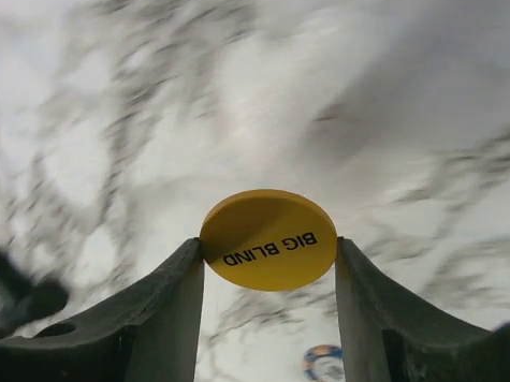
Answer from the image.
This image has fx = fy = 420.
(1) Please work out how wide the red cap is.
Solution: I don't see a red cap.
